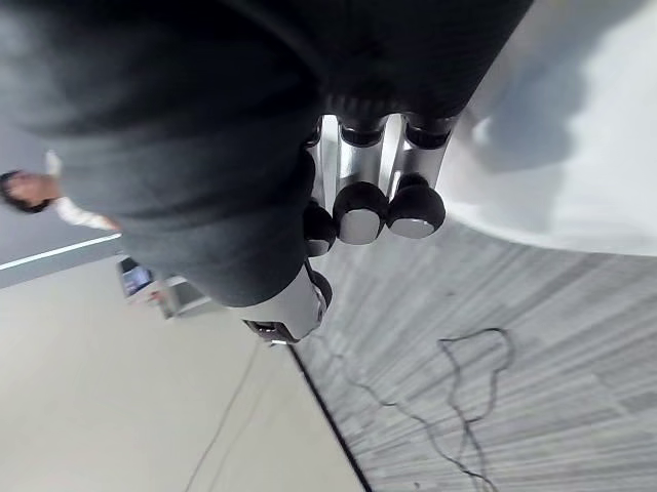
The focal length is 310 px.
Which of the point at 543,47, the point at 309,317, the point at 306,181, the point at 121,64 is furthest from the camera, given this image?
the point at 543,47

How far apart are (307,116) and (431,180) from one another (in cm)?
10.7

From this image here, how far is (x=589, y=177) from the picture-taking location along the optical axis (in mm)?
124

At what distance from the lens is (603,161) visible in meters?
0.117

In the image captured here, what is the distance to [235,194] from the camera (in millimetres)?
50

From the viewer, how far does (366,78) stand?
0.199 feet

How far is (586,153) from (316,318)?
0.123 meters

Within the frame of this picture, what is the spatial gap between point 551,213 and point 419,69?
120mm

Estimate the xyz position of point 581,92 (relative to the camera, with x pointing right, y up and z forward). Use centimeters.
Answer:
(9.6, 6.1, 11.4)

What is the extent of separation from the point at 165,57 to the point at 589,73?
14.2cm

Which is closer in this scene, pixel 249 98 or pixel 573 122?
pixel 249 98

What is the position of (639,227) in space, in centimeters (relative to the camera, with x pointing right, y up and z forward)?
(12.3, 1.2, 12.0)

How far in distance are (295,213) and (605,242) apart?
0.482 ft

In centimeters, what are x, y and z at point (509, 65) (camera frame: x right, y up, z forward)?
(7.6, 7.9, 12.7)

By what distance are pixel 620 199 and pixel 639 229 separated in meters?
0.014

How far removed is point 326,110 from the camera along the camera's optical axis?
68 mm

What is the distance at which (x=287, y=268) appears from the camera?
0.069 metres

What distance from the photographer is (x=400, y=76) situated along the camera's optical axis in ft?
0.200

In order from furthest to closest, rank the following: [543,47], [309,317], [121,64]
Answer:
1. [543,47]
2. [309,317]
3. [121,64]

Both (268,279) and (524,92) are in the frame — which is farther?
(524,92)

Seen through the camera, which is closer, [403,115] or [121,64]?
[121,64]

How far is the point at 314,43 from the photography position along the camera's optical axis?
4.8 centimetres

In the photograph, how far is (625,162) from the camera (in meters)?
0.112
